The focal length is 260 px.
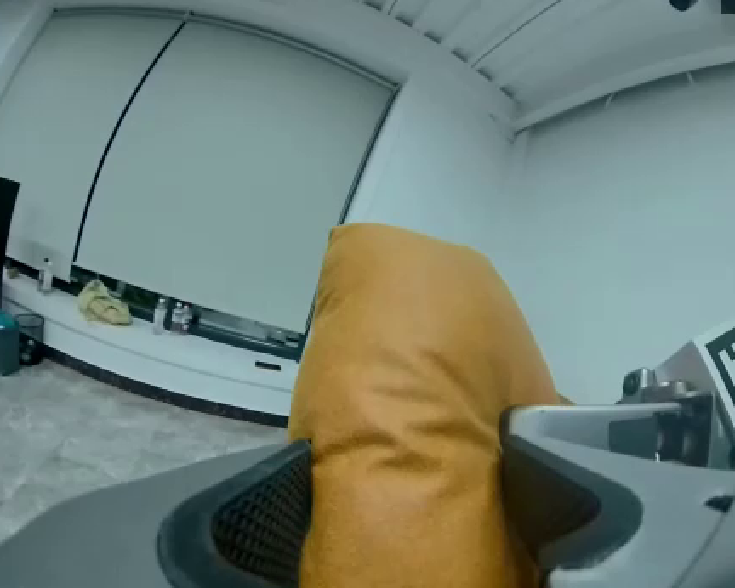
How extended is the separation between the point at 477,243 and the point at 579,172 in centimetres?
82.5

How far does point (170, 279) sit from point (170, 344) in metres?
0.390

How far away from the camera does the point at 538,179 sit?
4.886 feet

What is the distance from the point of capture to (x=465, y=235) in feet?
5.562

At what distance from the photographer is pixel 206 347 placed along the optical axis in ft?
4.962

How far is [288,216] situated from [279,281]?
1.330 feet

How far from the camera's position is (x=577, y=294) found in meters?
1.040

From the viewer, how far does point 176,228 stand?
4.651ft

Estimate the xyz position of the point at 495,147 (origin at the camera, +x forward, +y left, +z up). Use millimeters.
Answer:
(1706, -950, 1165)

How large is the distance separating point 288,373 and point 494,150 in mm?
2163

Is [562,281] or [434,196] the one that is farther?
[434,196]

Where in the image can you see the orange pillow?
(409,362)

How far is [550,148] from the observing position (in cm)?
144.3

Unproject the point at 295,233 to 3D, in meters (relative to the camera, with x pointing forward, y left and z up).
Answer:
(1.612, 0.457, 0.381)

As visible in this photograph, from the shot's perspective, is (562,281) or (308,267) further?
(308,267)

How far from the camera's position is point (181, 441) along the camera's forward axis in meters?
1.089

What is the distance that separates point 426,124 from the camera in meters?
1.564
